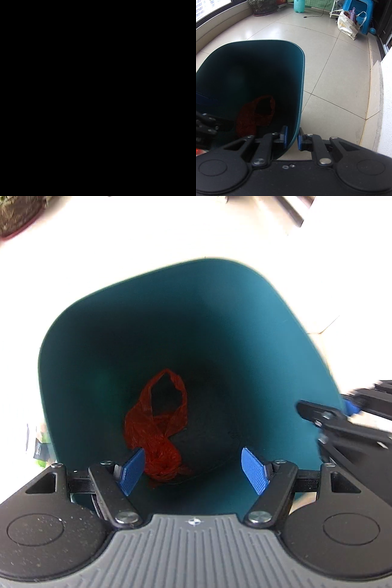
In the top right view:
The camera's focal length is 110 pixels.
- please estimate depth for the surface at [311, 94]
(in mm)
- About 443mm from the camera.
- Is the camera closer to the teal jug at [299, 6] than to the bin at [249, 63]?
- No.
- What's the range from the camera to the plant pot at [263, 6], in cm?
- 78.6cm or so.
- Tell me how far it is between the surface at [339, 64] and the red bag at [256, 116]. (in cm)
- I get 46.4cm.
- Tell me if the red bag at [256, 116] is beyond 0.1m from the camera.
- Yes.
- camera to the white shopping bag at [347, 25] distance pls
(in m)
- 0.642m.
